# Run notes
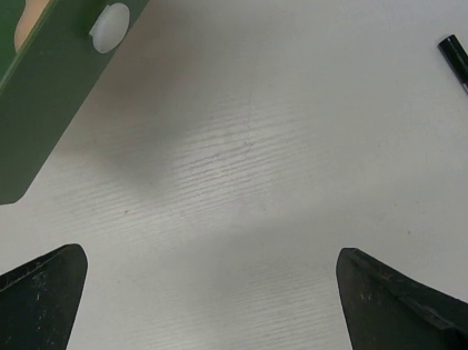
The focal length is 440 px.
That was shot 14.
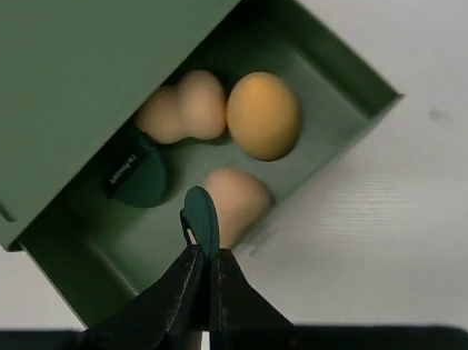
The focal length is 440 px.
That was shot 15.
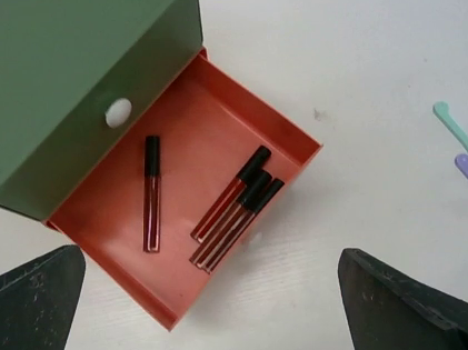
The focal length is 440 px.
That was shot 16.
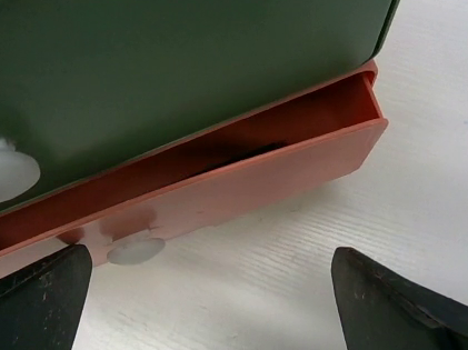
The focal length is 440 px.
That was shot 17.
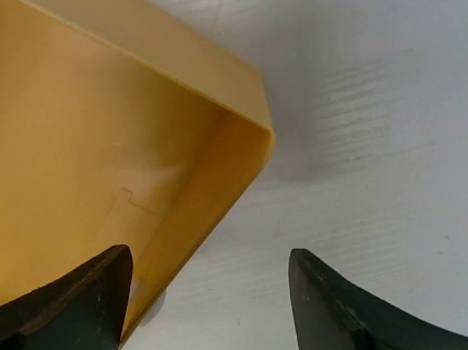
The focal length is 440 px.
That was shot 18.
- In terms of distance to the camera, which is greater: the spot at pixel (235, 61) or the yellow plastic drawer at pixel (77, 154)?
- The yellow plastic drawer at pixel (77, 154)
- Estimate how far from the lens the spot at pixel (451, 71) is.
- Approx. 15.3 cm
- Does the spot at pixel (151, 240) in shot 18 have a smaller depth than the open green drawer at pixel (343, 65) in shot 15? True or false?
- True
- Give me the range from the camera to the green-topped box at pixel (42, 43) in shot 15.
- Approx. 21.8 cm
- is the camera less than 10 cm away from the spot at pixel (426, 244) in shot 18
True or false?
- False
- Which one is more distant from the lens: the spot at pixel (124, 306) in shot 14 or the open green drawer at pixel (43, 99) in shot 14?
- The spot at pixel (124, 306) in shot 14
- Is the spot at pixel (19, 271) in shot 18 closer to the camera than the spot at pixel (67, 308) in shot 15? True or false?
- True
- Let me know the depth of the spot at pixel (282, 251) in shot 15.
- Approx. 39.2 cm
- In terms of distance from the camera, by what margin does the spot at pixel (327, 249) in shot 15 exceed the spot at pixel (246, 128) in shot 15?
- Approx. 15.9 cm
